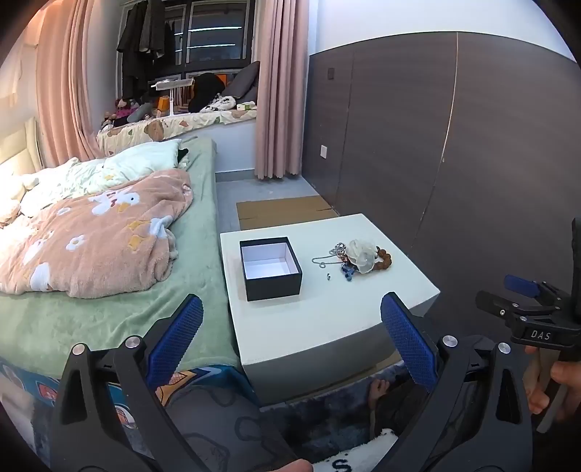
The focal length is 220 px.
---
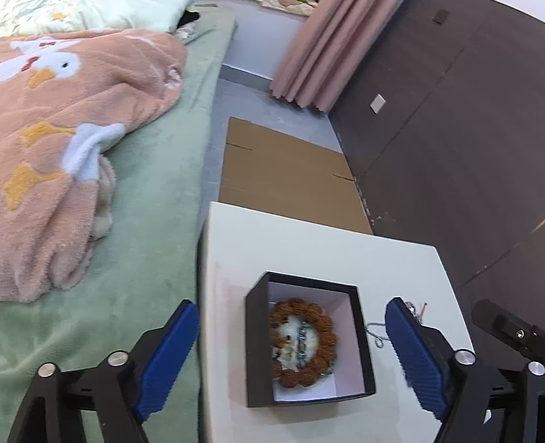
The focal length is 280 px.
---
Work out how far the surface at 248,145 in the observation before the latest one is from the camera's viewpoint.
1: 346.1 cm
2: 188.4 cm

2: 188.4 cm

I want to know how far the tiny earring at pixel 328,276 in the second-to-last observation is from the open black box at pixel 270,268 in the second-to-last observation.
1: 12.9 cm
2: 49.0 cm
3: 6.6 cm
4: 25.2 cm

1: 12.9 cm

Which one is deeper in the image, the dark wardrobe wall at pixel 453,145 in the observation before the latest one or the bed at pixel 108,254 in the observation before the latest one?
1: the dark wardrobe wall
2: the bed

1: the dark wardrobe wall

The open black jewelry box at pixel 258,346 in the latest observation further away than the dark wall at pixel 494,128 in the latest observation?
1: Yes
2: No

2: No

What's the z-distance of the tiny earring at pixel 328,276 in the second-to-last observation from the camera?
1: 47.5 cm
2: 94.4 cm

1: 47.5 cm

